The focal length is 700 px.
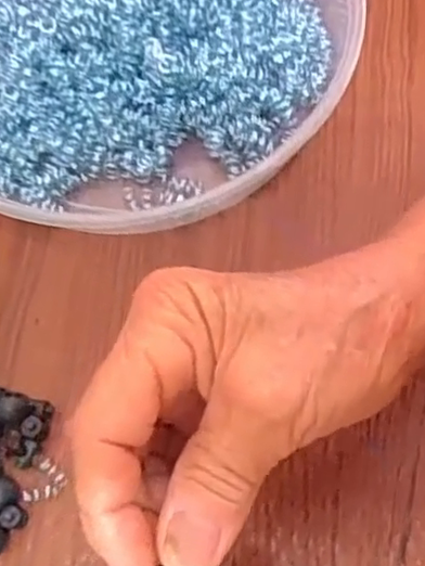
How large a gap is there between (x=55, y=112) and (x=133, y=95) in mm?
39

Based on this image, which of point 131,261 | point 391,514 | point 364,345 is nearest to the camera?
point 364,345

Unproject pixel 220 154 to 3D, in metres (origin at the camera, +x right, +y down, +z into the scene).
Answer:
(0.005, -0.061, 0.339)

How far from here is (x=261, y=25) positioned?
1.123 feet

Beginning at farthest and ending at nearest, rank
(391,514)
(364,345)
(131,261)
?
(131,261), (391,514), (364,345)

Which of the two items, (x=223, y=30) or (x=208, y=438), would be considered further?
(x=223, y=30)

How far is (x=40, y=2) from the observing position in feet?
1.16

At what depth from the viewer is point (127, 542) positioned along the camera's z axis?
18.2 cm

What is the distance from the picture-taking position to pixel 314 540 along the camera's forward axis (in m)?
0.28

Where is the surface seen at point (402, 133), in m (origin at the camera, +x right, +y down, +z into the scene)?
(0.093, -0.073, 0.337)

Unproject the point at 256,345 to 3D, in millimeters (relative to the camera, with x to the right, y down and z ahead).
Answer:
(12, 17, 186)

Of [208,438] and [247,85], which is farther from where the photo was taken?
[247,85]

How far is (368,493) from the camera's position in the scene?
0.28 metres

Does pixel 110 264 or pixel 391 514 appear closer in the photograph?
pixel 391 514

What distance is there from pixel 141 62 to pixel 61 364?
5.76 inches

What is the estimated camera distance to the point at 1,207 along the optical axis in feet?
1.02

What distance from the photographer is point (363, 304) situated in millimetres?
191

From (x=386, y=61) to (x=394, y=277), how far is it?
0.650 feet

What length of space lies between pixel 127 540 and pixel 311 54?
0.26 metres

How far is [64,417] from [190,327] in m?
0.14

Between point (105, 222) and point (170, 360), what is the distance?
0.13m

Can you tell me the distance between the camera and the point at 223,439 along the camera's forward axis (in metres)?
0.19

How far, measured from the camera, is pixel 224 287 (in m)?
0.20
